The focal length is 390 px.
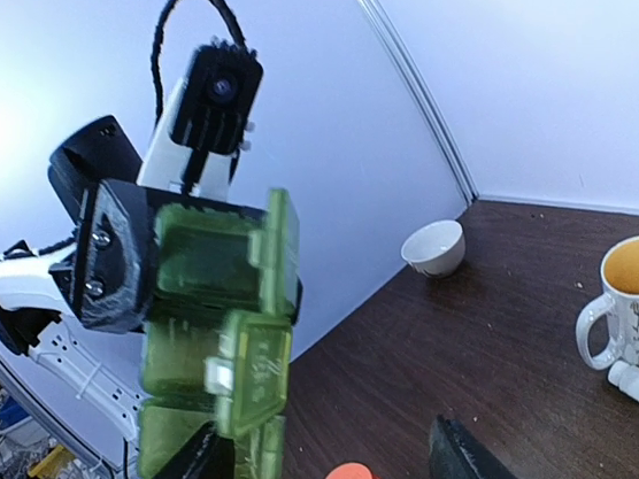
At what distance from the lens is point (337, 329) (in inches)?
27.99

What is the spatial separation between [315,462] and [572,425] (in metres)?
0.32

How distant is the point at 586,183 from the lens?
0.57 meters

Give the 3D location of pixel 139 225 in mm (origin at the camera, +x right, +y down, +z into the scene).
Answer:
(-59, -4, 119)

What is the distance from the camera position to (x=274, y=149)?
2.293 ft

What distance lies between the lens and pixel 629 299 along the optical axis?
0.27 meters

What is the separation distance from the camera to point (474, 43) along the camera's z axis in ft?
1.96

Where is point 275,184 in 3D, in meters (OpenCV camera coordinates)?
(-0.081, -0.101, 0.708)

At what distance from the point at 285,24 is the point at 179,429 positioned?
2.424 feet

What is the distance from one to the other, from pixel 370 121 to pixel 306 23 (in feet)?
0.78

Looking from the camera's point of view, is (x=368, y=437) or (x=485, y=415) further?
(x=368, y=437)

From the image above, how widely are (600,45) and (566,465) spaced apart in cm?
52.8

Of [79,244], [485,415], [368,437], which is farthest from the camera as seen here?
[368,437]

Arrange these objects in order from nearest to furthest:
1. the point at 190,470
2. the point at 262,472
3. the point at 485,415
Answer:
the point at 190,470, the point at 262,472, the point at 485,415

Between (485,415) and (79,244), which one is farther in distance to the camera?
(485,415)

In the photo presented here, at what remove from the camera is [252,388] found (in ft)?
0.27

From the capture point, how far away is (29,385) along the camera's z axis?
1.844 ft

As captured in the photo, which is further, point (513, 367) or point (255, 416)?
point (513, 367)

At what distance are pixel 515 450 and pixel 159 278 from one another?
15.49 inches

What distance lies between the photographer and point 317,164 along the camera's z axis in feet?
2.42

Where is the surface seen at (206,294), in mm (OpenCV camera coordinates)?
(-33, 16, 112)

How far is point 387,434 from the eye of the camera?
447 mm

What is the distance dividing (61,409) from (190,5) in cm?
79.8
